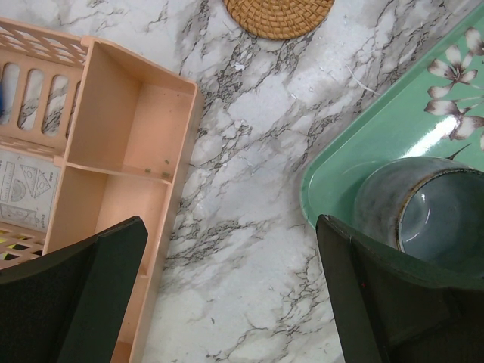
Is the brown coaster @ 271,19 leftwards compared to the claw? (Y/N)
N
Is the tray @ 411,122 leftwards compared to the claw? (Y/N)
N
How far ahead of your fingertips is the brown coaster, counting only the way the gripper faces?
approx. 8.1 inches
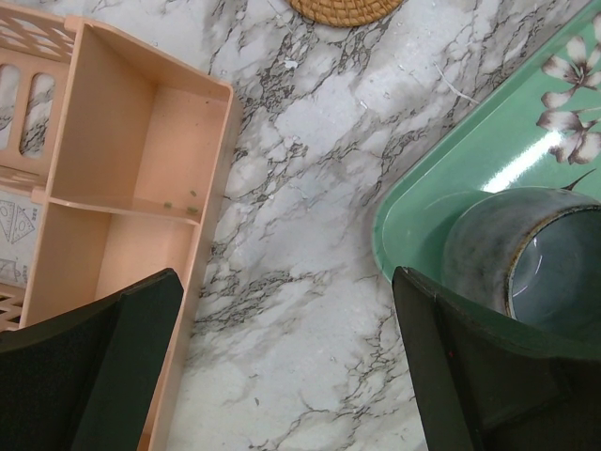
Is the tray @ 532,135 leftwards compared to the claw? (Y/N)
N
How far ahead of your fingertips is the tray @ 532,135, counting only the way the gripper faces?
approx. 5.1 inches
